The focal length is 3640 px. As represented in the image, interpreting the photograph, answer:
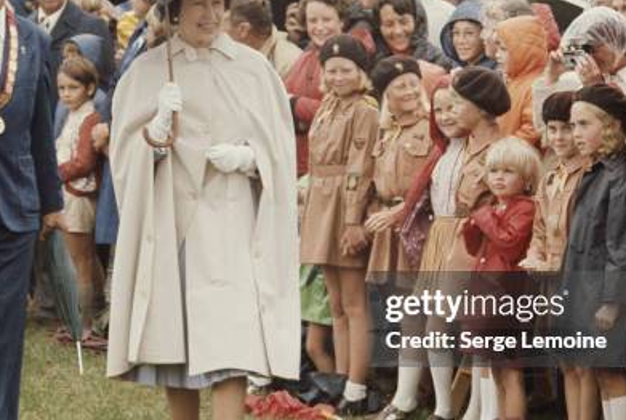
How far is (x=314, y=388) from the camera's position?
20.0m

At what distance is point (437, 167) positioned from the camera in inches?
722

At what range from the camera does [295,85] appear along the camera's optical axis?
21.4 metres

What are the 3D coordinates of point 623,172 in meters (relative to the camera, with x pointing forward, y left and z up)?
(15.71, -1.34, 0.16)

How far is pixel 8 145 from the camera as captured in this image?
16.1 metres

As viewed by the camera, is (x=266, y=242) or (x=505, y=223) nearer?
(x=266, y=242)

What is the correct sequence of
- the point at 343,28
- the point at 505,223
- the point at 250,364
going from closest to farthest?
the point at 250,364
the point at 505,223
the point at 343,28

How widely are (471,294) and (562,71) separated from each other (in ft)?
3.89

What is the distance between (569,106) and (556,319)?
97 centimetres

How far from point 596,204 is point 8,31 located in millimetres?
2738

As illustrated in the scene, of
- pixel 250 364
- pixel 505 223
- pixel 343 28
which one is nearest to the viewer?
pixel 250 364

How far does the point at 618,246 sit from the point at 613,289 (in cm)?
19

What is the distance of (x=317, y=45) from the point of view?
2166 centimetres

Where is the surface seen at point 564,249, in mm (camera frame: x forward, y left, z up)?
(16308, -1125, -176)

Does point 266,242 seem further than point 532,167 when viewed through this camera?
No

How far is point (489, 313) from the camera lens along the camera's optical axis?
17.6 meters

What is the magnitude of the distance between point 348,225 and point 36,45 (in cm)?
340

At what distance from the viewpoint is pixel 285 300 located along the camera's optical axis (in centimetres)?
1423

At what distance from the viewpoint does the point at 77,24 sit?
1083 inches

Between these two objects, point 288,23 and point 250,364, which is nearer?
point 250,364

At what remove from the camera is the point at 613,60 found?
17233 mm

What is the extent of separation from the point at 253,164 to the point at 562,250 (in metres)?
2.64

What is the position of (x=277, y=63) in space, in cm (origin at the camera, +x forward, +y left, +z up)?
(2251, 22, 91)
